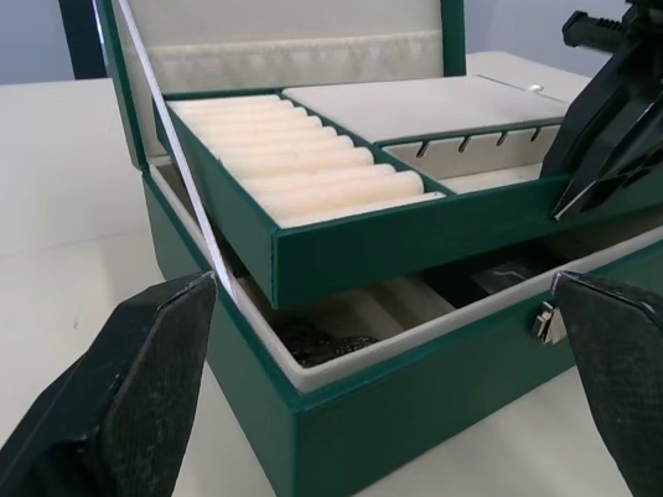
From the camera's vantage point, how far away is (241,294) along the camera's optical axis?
0.152 metres

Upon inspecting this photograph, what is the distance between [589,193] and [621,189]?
0.086 ft

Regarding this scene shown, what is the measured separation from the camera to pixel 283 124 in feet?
0.695

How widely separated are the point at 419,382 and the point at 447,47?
269mm

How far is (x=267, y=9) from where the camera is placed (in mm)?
277

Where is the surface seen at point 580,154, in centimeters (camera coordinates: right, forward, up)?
(8.8, 16.9, 3.3)

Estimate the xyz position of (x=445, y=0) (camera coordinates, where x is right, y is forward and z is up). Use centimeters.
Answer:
(7.8, 32.7, 17.1)

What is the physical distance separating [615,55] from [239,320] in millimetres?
162

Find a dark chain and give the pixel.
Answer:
[320,343]

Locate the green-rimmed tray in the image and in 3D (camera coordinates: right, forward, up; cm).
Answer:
[444,234], at (3.4, 14.5, 0.4)

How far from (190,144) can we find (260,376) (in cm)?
9.6

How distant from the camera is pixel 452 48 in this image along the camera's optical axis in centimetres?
33.6

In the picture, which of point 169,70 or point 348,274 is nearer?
point 348,274

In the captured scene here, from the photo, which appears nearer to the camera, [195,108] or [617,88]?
[617,88]

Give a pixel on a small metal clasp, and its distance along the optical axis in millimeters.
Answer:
[544, 322], 167 millimeters

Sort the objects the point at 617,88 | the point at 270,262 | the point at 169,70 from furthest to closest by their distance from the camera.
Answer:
the point at 169,70, the point at 617,88, the point at 270,262

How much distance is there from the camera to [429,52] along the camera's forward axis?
33.8cm

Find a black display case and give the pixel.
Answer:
(500, 279)

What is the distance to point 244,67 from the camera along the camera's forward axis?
277 mm

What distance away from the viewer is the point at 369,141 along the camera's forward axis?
19.4cm

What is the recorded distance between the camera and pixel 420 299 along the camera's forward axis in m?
0.211
